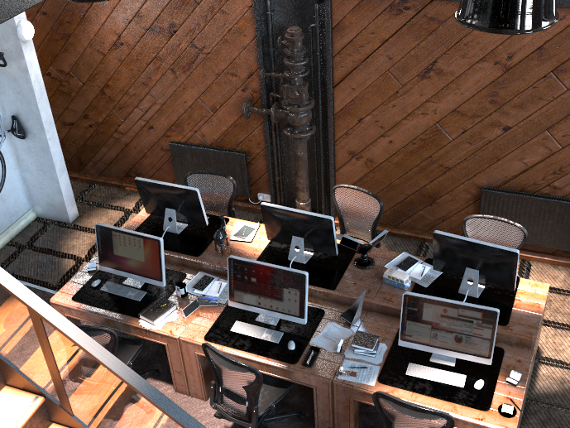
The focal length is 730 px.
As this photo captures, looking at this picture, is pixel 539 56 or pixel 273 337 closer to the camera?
pixel 273 337

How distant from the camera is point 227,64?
802cm

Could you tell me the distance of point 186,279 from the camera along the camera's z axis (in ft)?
22.2

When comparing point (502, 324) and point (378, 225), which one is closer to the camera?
point (502, 324)

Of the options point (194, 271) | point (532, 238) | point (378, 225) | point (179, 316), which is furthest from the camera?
point (378, 225)

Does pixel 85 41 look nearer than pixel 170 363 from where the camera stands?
No

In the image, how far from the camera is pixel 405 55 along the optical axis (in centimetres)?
720

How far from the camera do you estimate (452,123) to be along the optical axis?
741cm

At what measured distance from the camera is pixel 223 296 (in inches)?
256

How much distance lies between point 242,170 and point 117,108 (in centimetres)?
176

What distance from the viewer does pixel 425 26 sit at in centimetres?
697

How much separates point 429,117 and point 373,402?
334cm

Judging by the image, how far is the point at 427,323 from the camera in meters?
5.60

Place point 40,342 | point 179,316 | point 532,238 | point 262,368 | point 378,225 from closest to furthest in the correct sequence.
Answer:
point 40,342
point 262,368
point 179,316
point 532,238
point 378,225

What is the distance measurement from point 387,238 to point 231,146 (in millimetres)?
2112

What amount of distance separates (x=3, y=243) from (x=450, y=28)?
5.59m

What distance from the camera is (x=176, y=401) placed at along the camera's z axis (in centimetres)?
651

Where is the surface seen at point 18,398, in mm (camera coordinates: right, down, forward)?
(-1554, 1076, 4243)

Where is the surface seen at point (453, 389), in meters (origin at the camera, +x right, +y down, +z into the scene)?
(1.26, 1.31, 5.48)

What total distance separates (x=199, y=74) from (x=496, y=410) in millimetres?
4856

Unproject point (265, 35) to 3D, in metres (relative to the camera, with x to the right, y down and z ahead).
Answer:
(-0.21, -1.86, 7.68)

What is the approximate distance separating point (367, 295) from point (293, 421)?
1.26m

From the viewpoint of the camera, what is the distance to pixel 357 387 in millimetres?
5566
